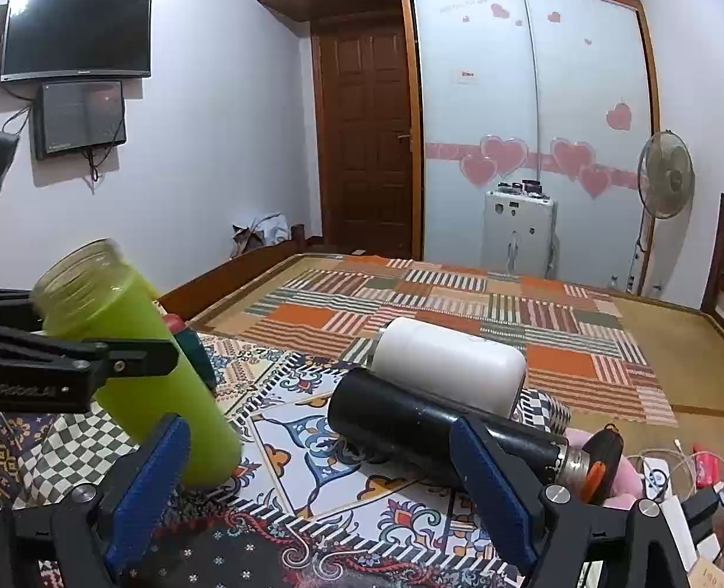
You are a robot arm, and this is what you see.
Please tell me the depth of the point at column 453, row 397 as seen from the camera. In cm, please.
27.6
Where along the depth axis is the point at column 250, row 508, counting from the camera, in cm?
21.9
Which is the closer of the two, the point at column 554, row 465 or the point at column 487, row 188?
point at column 554, row 465
